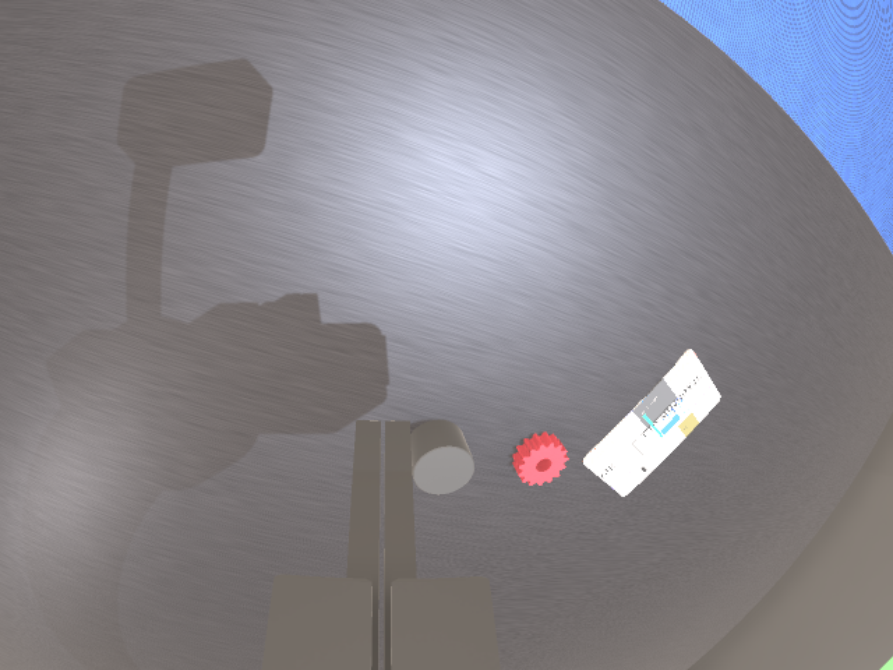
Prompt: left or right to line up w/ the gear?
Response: right

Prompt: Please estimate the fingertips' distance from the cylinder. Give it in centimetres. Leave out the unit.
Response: 8.8

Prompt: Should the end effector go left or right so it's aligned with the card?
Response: right

